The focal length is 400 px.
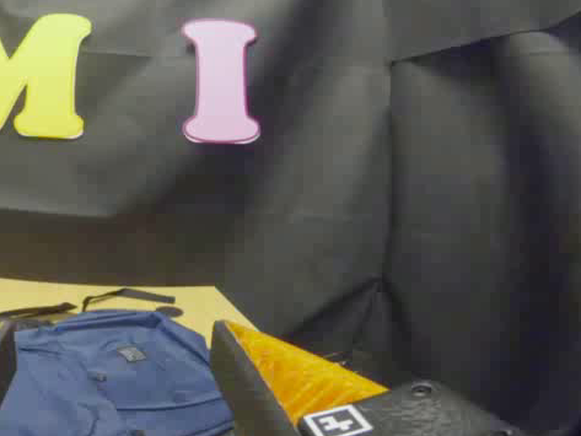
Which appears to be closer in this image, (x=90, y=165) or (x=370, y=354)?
(x=90, y=165)

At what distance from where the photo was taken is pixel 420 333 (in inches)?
33.86

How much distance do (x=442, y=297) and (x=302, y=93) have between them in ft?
1.931

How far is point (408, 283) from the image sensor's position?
0.892 m

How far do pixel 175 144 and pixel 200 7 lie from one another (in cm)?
37.2

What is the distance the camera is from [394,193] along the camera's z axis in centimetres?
91.7

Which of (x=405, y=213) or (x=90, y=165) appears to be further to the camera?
(x=405, y=213)

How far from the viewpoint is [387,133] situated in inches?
35.93

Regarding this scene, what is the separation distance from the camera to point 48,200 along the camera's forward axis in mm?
693

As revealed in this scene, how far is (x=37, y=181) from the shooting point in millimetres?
680

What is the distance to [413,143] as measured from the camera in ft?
2.822

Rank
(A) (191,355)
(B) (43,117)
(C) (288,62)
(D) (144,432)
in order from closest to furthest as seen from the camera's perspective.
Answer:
(D) (144,432)
(A) (191,355)
(B) (43,117)
(C) (288,62)

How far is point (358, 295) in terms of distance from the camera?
3.196 feet

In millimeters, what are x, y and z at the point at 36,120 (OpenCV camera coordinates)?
(-496, -225, 667)

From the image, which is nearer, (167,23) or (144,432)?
(144,432)

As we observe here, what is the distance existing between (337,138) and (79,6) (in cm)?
66.8

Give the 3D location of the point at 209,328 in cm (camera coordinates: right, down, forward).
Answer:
(-13.4, 22.8, 70.7)

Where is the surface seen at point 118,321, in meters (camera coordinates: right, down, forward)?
(-0.241, 0.178, 0.543)

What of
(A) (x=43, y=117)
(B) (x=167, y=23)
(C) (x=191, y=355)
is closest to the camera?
(C) (x=191, y=355)

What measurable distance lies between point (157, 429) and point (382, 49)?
3.103 ft

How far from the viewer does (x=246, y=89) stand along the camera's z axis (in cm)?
80.8

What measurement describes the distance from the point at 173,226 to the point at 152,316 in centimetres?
29.9

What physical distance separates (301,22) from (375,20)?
0.197m
